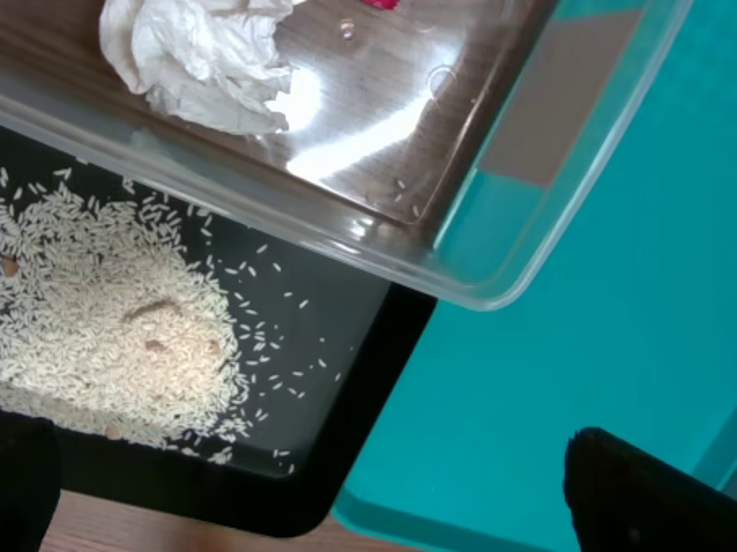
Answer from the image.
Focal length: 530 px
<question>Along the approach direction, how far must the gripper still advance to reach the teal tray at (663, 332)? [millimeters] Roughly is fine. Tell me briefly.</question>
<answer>Looks like 233 mm.</answer>
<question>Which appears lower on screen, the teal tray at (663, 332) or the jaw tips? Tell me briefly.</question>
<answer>The jaw tips are lower in the photo.</answer>
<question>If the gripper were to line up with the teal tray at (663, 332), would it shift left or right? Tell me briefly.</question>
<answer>Right, judging by the image.</answer>
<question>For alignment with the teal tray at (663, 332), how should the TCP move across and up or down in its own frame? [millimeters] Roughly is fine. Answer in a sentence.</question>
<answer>It's 239 mm to the right and 130 mm down in the gripper's frame.</answer>
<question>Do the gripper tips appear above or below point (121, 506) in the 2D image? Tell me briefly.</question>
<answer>In the 2D image, the gripper tips are above point (121, 506).</answer>
